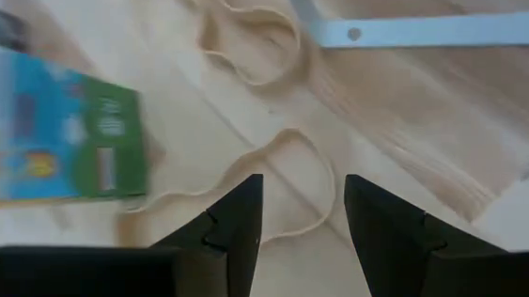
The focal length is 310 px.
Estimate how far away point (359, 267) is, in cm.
14.7
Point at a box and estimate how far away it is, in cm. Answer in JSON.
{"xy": [59, 138], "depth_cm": 14.9}
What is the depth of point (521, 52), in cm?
13.5
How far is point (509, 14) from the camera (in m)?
0.14
